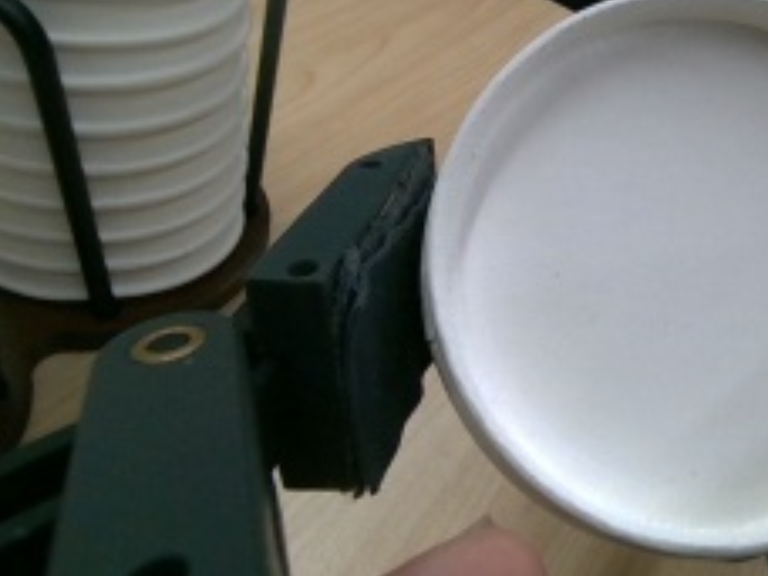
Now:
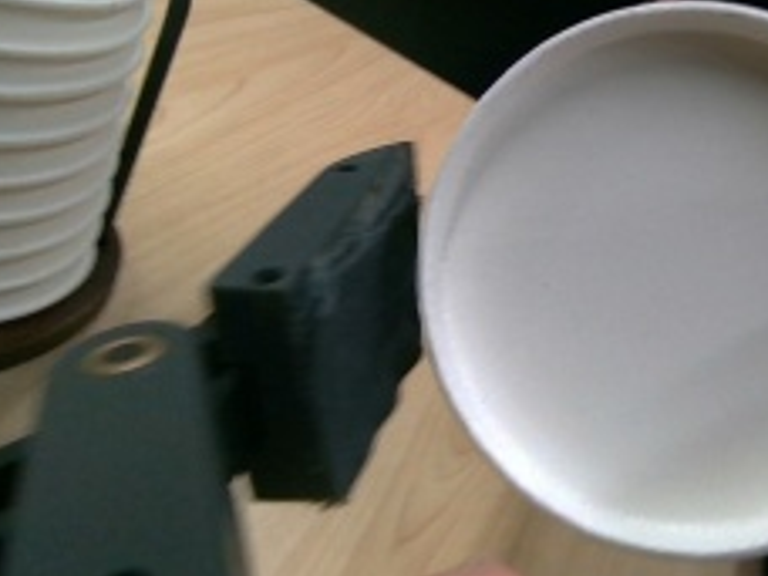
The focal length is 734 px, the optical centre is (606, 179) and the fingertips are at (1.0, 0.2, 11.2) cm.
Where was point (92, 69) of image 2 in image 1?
[200, 48]
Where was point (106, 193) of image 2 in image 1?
[243, 165]
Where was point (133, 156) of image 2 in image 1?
[264, 127]
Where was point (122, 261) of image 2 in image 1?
[271, 226]
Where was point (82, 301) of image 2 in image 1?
[235, 267]
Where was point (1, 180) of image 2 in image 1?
[135, 163]
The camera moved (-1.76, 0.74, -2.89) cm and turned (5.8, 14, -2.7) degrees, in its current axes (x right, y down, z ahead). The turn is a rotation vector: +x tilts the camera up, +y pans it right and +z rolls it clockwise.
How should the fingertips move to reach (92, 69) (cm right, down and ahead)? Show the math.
Same point in image 1: (200, 48)
Lens distortion: small
Without the rotation = (200, 48) rotated by (-5.8, -14, 2.7) degrees = (-61, 79)
Disparity in x = -61 - 92 = -153 px
Pixels from centre = -61 - 606 = -667 px
Depth = (focal length * move right - pixels from centre * move ahead) / disparity = (734 * (-1.76) - (-667) * (-2.89)) / (-153) = (-1291.84 - 1927.63) / (-153) = -3219.47 / (-153) = 21.0 cm
Right of the camera ≈ -14.9 cm
Down from the camera ≈ -3.2 cm
From the fingertips = (right, down, depth) - fingertips = (-14.9, -3.2, 21.0) - (1.0, 0.2, 11.2) = (-15.9, -3.4, 9.8) cm
Would the fingertips close on that exact spot? no
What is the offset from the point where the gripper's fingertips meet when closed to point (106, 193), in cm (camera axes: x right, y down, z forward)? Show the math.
Same point in image 1: (243, 165)
Lens distortion: small
Without the rotation = (243, 165) rotated by (-5.8, -14, 2.7) degrees = (-19, 219)
Disparity in x = -19 - 106 = -125 px
Pixels from centre = -19 - 606 = -625 px
Depth = (focal length * move right - pixels from centre * move ahead) / disparity = (734 * (-1.76) - (-625) * (-2.89)) / (-125) = (-1291.84 - 1806.25) / (-125) = -3098.09 / (-125) = 24.8 cm
Right of the camera ≈ -17.1 cm
Down from the camera ≈ 0.5 cm
From the fingertips = (right, down, depth) - fingertips = (-17.1, 0.5, 24.8) - (1.0, 0.2, 11.2) = (-18.1, 0.3, 13.6) cm
Would the fingertips close on that exact spot? no
